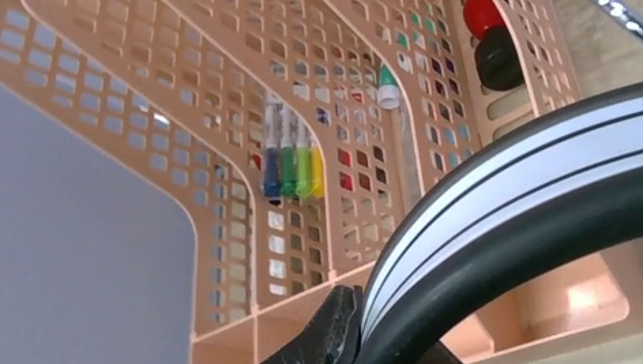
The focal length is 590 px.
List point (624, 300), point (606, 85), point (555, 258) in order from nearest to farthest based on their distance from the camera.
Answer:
point (555, 258) < point (624, 300) < point (606, 85)

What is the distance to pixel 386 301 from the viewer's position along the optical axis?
0.09 metres

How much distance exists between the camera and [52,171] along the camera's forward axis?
25.11 inches

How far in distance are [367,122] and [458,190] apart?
0.40 metres

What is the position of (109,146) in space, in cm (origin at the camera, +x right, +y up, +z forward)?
(-16.8, 2.8, 50.2)

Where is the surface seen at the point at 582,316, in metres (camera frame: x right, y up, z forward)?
(0.156, -0.081, 0.330)

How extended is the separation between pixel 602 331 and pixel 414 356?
260mm

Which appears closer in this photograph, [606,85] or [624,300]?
[624,300]

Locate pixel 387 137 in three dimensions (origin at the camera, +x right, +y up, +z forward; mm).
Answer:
(57, 37, 489)

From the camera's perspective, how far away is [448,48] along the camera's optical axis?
1.513ft

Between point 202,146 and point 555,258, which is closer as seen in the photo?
point 555,258

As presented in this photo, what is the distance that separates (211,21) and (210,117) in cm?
10.1

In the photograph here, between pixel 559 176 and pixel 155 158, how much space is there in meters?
0.49

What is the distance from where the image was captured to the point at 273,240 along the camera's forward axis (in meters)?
0.48

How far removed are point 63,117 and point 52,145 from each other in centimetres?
18.3

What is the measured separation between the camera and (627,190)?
0.207 ft

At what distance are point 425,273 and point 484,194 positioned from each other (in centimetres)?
1.4

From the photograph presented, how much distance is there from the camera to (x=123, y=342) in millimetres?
609

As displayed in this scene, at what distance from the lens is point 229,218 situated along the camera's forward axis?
1.817 feet

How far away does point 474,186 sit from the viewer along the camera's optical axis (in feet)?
0.27

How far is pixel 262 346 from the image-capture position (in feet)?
1.37

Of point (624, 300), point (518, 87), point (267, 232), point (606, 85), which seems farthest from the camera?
point (267, 232)

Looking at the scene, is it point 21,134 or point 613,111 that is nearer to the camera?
point 613,111
